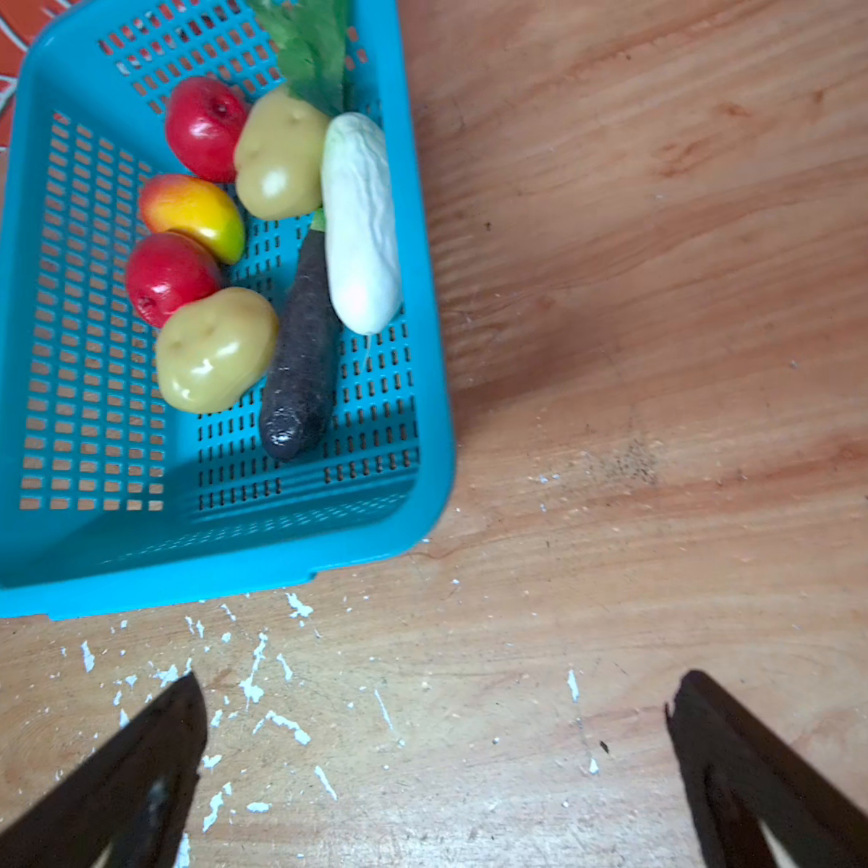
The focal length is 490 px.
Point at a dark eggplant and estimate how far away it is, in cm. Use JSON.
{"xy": [301, 361], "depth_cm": 28.8}
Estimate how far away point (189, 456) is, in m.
0.347
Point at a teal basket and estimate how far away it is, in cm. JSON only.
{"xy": [139, 594], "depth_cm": 20.8}
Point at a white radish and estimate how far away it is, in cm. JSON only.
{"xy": [361, 227], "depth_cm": 27.5}
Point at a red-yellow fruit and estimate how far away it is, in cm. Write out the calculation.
Location: (192, 213)
Edges: (186, 235), (210, 182)
Span in pixels = √((210 − 186)² + (235 − 182)²) = 58 px
Physical span ≈ 3.9 cm
Depth = focal length × physical span ÷ span in pixels = 490 × 3.9 ÷ 58 = 32.9 cm
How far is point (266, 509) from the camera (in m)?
0.315
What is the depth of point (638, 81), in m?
0.293
